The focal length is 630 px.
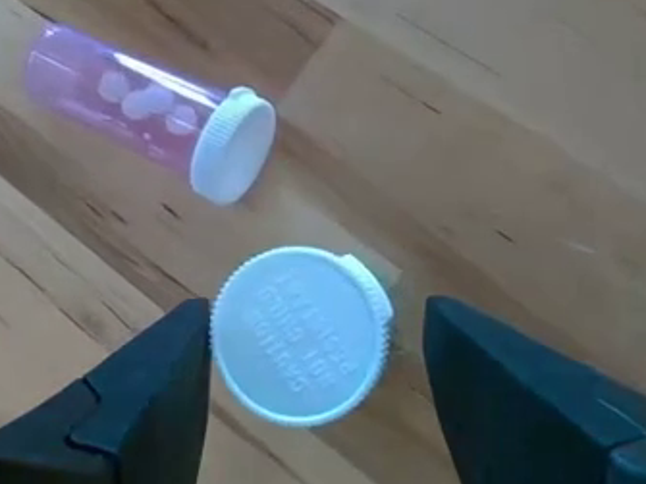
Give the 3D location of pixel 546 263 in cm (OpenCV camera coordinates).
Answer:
(5.1, 0.5, 14.9)

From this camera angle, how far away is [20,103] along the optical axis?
17.4 centimetres

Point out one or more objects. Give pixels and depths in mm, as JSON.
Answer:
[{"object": "pink white-capped bottle", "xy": [145, 112], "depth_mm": 167}]

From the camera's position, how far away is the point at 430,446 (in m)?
0.150

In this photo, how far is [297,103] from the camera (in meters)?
0.161

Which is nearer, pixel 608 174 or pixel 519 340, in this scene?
pixel 519 340

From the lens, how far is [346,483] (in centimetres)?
15.2

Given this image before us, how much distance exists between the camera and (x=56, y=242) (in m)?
0.169

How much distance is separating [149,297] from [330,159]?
6.0cm

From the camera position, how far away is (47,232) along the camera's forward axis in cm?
17.0

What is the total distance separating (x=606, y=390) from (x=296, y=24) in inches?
4.77

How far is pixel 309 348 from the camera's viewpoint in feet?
0.353

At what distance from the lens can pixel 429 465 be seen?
149 mm

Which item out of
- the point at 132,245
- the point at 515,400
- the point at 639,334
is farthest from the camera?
the point at 132,245

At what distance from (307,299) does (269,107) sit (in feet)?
0.206

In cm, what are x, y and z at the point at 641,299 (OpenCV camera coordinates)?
(7.0, 1.3, 14.5)

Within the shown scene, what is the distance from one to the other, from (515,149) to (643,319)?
0.153 ft

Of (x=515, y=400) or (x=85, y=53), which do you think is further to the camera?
(x=85, y=53)
